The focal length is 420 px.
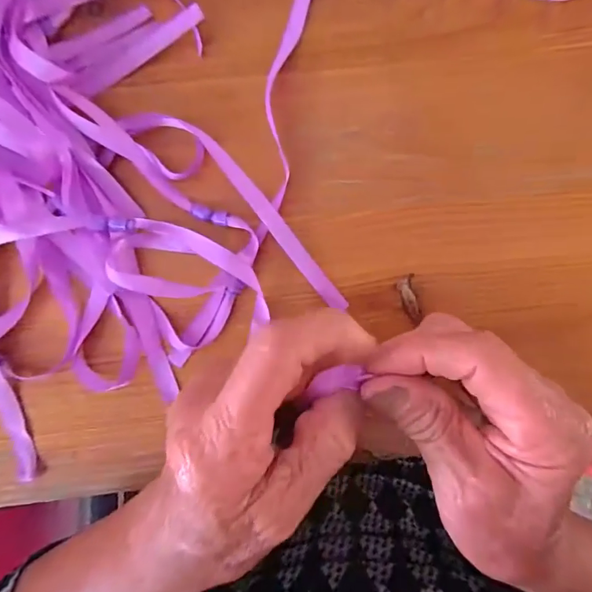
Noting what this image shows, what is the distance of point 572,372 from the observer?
0.23m

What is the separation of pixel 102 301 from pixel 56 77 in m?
0.12

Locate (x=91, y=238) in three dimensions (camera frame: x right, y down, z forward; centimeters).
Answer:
(-10.5, -3.1, 23.2)

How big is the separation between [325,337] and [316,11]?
0.20 m

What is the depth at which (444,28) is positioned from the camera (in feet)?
0.74

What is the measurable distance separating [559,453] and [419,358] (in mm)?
56

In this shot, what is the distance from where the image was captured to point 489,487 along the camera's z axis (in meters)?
0.15

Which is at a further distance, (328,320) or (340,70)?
(340,70)

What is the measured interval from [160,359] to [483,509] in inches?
6.79

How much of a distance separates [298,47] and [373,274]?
136 millimetres

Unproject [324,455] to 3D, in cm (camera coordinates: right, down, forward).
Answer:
(1.2, 5.5, 15.1)

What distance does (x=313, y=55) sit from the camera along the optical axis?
0.752 feet

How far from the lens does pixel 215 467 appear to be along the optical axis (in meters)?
0.13

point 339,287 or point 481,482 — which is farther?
point 339,287

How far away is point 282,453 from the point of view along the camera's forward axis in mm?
154

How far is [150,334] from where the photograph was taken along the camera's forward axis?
0.24 m

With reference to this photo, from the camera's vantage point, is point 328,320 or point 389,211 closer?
point 328,320

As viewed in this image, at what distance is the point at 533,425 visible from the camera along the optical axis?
0.453 ft

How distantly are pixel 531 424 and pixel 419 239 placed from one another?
0.12m

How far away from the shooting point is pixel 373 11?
0.747 feet

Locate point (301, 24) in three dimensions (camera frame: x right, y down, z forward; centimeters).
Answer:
(0.5, -15.7, 23.0)
